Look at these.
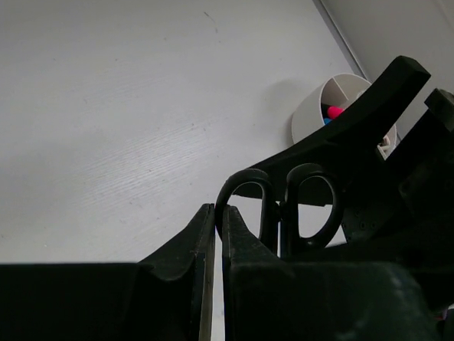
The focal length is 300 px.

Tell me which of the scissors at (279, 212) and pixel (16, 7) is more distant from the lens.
pixel (16, 7)
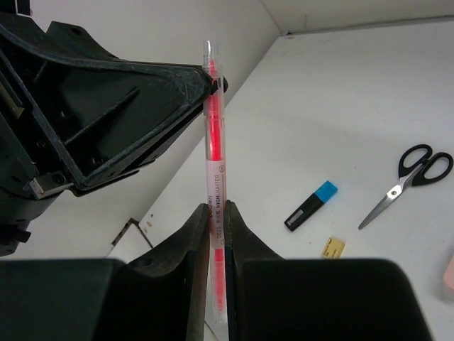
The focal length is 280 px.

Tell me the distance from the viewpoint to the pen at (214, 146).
about 0.123 metres
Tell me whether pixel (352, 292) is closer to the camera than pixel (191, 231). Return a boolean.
true
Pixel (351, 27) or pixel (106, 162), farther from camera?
pixel (351, 27)
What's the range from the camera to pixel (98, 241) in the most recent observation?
about 0.783 metres
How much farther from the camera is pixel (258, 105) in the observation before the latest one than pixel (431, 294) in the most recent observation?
0.172 metres
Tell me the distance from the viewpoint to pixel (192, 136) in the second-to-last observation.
about 0.436 metres
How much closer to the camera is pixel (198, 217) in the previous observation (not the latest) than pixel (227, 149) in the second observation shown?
0.588 metres
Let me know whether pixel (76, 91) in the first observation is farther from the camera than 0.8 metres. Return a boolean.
false
